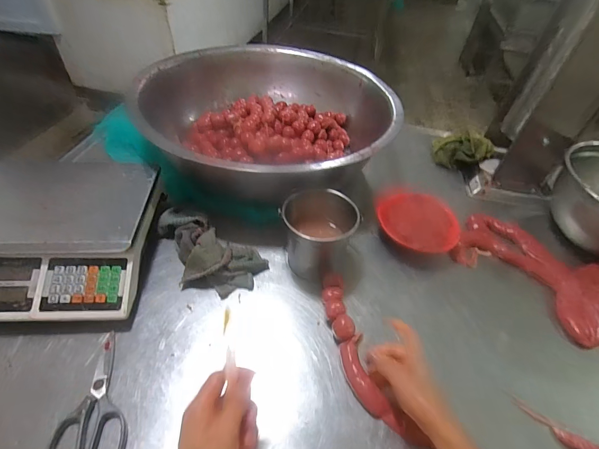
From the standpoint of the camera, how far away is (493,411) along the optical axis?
49.6cm

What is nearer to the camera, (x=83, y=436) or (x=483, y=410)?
(x=83, y=436)

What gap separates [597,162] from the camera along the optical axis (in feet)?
2.56

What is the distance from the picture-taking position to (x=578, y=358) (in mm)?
570

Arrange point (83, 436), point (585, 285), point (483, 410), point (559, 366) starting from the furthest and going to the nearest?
point (585, 285) → point (559, 366) → point (483, 410) → point (83, 436)

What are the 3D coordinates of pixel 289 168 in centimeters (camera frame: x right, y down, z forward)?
(-2.0, -10.9, 64.7)

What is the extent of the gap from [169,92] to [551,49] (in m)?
0.88

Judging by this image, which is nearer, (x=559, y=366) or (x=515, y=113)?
(x=559, y=366)

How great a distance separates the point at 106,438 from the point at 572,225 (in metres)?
0.94

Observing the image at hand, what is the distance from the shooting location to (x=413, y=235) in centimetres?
72.8

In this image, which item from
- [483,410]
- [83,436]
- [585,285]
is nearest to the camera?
[83,436]

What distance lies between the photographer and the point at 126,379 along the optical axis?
0.49m

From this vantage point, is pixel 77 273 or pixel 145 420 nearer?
pixel 145 420

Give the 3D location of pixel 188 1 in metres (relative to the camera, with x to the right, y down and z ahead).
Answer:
(-0.734, -1.479, 2.196)

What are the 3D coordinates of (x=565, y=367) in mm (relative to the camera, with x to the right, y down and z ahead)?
(452, 242, 562)

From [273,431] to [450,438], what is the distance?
0.23 metres

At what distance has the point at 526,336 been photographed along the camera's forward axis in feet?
1.93

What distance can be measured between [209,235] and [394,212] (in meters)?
0.41

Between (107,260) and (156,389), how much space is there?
223 mm

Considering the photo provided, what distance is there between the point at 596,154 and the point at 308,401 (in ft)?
2.58

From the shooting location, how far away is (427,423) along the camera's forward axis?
1.295 feet

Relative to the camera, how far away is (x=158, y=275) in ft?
2.06

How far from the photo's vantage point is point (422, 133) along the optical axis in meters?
1.07
